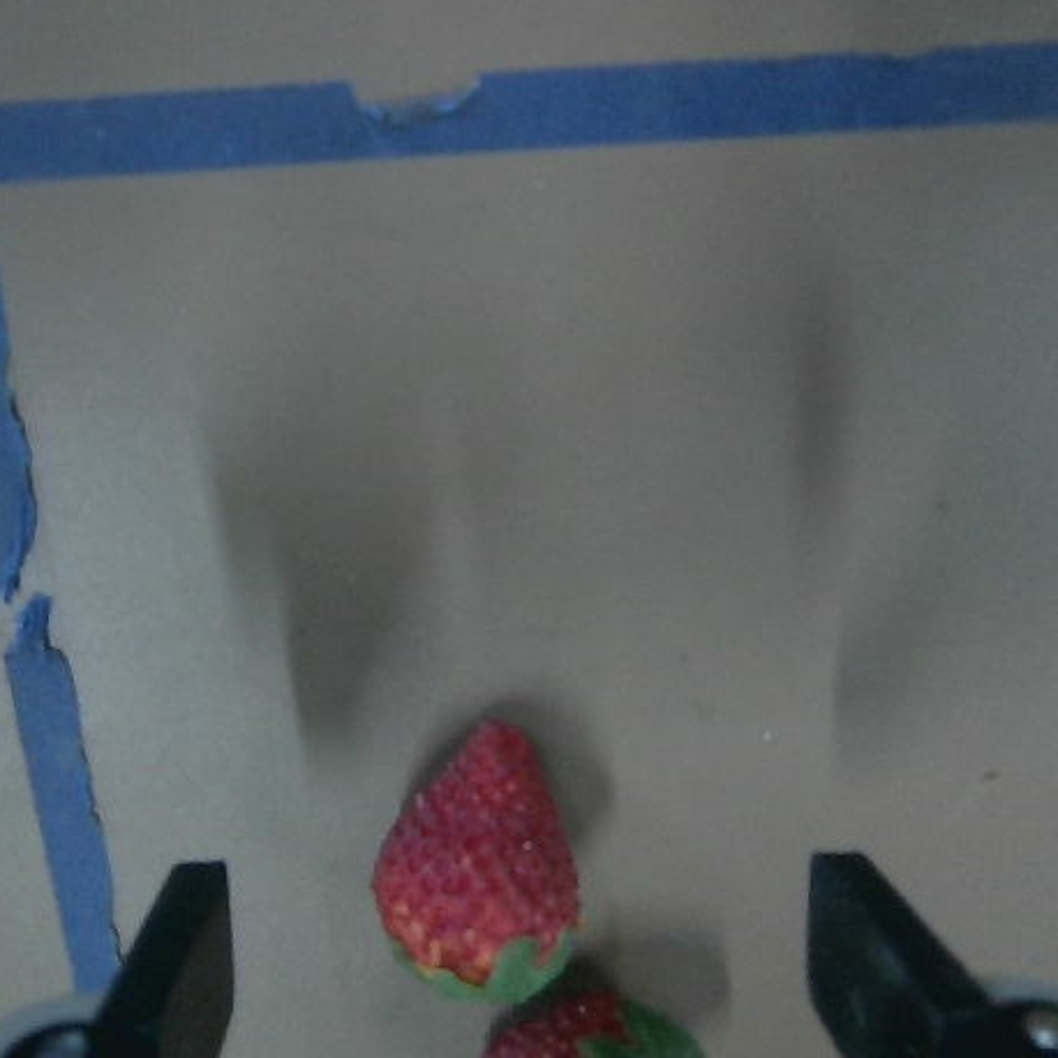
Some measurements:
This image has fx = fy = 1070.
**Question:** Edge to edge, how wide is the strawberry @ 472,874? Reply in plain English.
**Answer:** 2.9 centimetres, roughly.

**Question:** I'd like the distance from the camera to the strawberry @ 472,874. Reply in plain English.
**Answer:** Approximately 15.4 centimetres.

